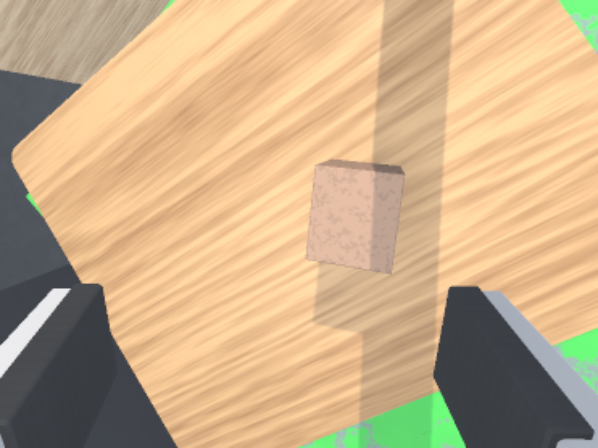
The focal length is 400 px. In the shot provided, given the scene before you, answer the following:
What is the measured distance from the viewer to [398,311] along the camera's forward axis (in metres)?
0.36

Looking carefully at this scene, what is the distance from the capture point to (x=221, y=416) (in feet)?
1.38

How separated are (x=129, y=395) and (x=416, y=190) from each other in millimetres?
574

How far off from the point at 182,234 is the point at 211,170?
71 mm

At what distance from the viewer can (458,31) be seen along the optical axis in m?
0.31

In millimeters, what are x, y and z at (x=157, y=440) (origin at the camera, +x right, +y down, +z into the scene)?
(-223, 333, 646)

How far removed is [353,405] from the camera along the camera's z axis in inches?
15.26

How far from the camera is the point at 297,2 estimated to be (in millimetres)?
324

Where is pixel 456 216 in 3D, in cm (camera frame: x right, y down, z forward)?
(12.4, -0.8, 33.6)

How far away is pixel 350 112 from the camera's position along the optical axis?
33.5 cm

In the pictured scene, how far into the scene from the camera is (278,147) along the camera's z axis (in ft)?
1.16

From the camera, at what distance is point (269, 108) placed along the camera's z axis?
1.140 ft
